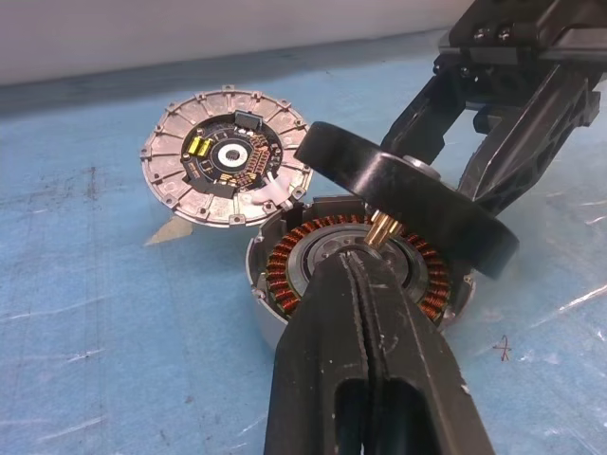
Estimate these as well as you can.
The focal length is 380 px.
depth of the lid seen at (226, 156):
204 mm
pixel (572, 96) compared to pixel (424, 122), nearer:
pixel (572, 96)
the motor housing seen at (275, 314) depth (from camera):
136 mm
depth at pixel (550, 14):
126 mm
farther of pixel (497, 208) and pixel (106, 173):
pixel (106, 173)
